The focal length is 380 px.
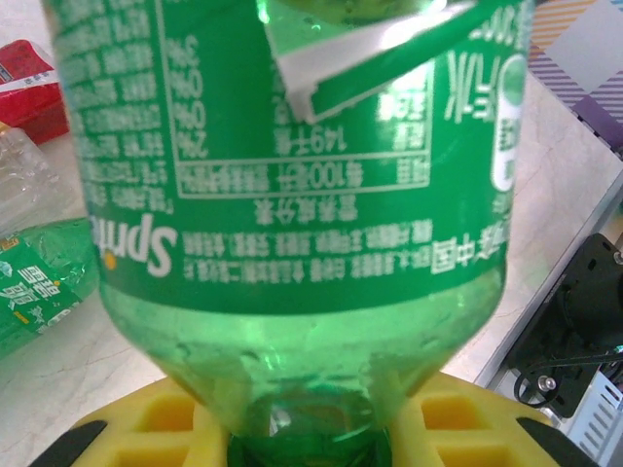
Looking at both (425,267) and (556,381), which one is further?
(556,381)

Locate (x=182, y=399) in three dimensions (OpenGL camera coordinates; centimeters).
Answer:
(-2.2, -3.0, -6.8)

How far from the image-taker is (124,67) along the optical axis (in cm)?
4.3

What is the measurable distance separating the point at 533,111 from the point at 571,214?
0.14m

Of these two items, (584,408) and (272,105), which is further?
(584,408)

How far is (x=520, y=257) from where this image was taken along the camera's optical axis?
38.4 centimetres

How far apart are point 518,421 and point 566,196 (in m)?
0.46

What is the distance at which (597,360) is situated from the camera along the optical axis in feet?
1.14

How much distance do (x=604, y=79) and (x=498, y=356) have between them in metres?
0.43

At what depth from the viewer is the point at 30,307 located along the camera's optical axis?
8.52 inches

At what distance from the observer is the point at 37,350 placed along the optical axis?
9.97 inches

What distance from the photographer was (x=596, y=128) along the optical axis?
0.55 metres

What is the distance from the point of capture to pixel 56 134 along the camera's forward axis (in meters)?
0.29

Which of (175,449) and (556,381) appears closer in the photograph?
(175,449)

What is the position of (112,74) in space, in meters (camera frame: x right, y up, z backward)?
(-0.023, 0.019, -0.044)

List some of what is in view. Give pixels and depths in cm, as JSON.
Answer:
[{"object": "green bottle", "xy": [291, 195], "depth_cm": 4.4}]

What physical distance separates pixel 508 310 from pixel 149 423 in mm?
368

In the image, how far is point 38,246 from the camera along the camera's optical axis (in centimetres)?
22.3
